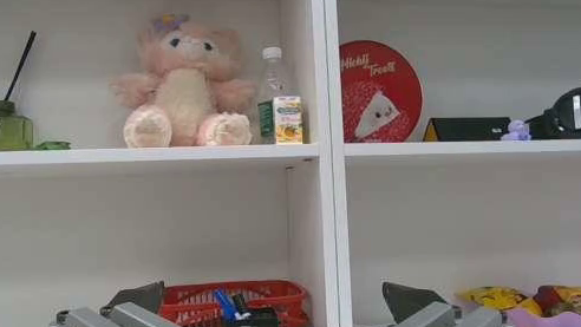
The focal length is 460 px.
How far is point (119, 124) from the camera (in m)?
0.800
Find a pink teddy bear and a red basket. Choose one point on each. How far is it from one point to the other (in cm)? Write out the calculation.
Pink teddy bear: at (190, 102), depth: about 74.1 cm
Red basket: at (190, 306), depth: about 67.2 cm
Offset across the image: about 30.9 cm
Depth offset = 74.1 - 67.2 = 6.9 cm
Total distance = sqrt(offset across the image^2 + depth offset^2) = sqrt(30.9^2 + 6.9^2) = 31.7 cm
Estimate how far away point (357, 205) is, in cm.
90.1
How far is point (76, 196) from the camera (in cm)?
82.8
